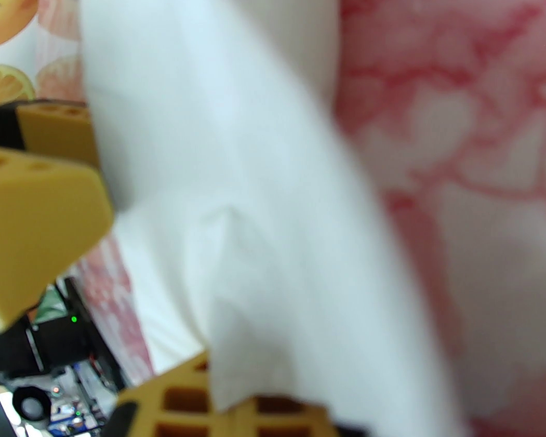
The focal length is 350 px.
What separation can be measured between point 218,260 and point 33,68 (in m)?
0.616

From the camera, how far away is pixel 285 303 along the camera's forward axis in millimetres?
67

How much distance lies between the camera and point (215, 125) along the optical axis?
2.67 inches

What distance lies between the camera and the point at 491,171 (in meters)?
0.041

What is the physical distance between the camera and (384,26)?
47 mm

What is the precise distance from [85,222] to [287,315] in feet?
0.149

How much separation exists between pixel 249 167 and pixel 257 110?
1.1 cm

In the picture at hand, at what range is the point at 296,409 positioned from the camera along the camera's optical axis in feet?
0.213

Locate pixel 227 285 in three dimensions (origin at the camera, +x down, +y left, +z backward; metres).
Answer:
(0.015, 0.010, -0.077)

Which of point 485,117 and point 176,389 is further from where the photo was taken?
point 176,389

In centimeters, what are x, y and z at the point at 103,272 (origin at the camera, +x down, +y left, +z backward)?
(4.0, 11.9, -22.3)

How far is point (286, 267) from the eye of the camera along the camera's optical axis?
65 mm

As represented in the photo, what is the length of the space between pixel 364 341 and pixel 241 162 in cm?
4.0

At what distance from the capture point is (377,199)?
0.057m

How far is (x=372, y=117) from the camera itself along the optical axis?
0.178 feet

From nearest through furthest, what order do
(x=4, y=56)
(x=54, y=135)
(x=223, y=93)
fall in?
(x=223, y=93) → (x=54, y=135) → (x=4, y=56)

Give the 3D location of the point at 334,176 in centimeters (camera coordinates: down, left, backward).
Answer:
(-0.7, -1.0, -5.5)

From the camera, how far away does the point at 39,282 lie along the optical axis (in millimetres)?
58

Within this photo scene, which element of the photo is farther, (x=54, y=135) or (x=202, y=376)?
(x=54, y=135)

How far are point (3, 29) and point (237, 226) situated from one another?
0.639 m

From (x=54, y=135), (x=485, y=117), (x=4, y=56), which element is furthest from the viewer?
(x=4, y=56)

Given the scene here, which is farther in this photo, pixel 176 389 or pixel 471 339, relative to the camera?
pixel 176 389

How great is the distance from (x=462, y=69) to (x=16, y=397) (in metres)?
1.083
